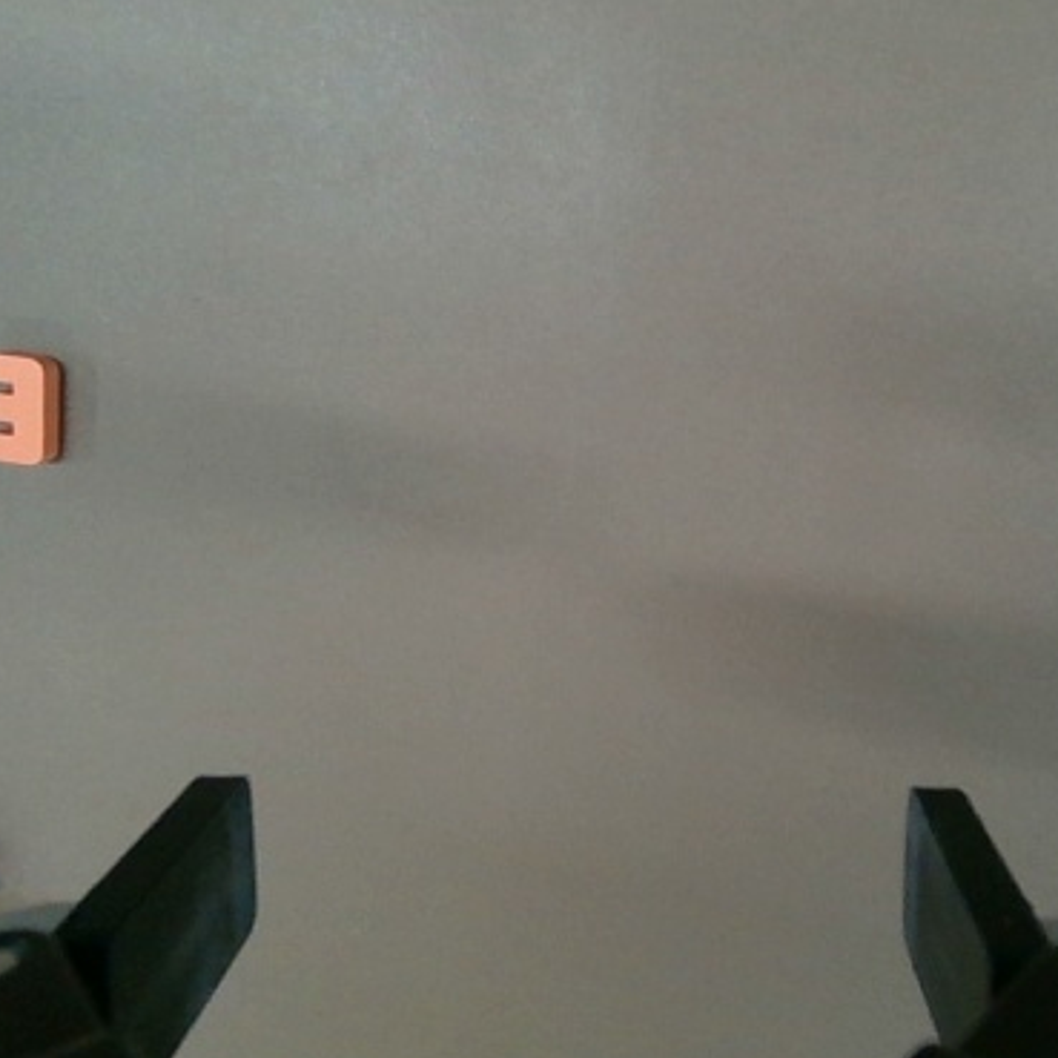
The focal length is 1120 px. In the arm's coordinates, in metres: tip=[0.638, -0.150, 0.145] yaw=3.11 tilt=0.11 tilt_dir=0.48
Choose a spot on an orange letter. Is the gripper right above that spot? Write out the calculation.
Orange letter: at (27, 408)
Where the gripper would land: (666, 565)
Gap right in the picture: about -0.183 m
Gap up in the picture: about 0.047 m
Picture right, in the arm's axes = (cos(yaw), sin(yaw)) = (cos(3.11), sin(3.11)) = (-1.000, 0.032)
Picture up, in the arm's axes = (-sin(yaw), cos(yaw)) = (-0.032, -1.000)
Move = gap right * picture right + gap up * picture up = -0.183 * (-1.000, 0.032) + 0.047 * (-0.032, -1.000) = (0.181, -0.053) m
New position = tip + move = (0.638, -0.150) + (0.181, -0.053) = (0.819, -0.203) m
Distance to move = sqrt(0.181^2 + (-0.053)^2) = 0.189 m
Lined up (within 0.02 m)? 0.189 >= 0.02, so no
